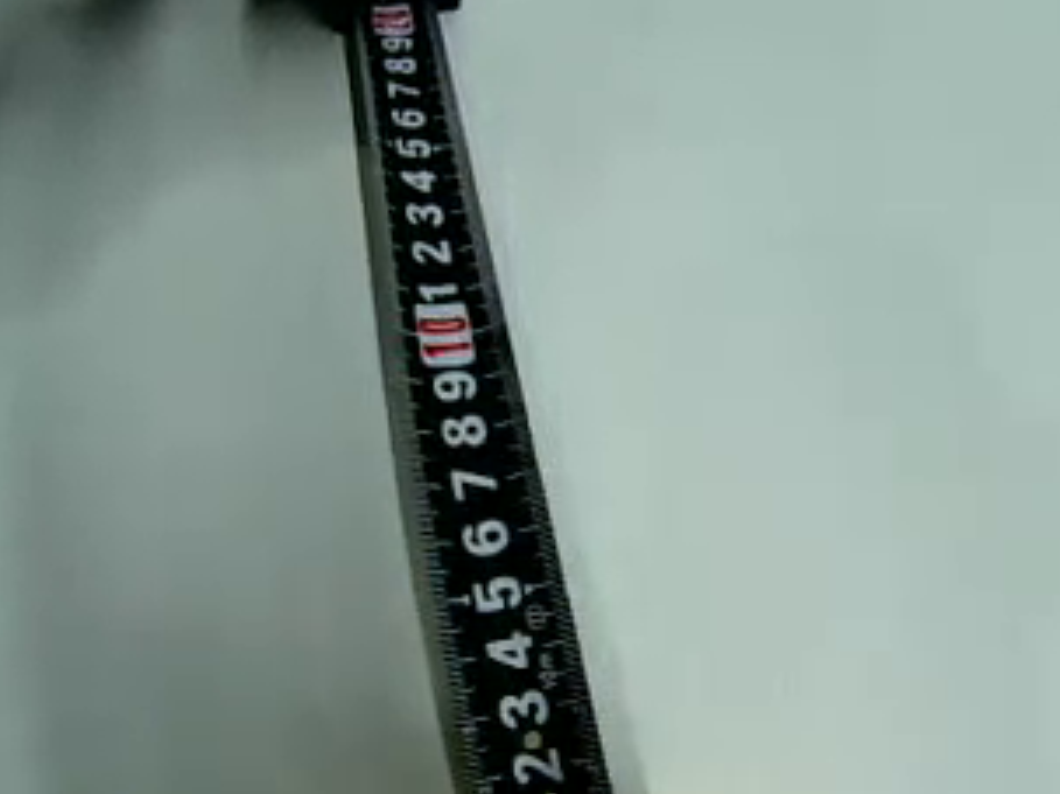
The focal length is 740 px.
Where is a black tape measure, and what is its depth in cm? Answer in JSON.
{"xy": [530, 767], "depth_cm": 10.9}
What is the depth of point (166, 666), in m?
0.13
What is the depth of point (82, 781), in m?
0.13
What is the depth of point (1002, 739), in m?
0.13
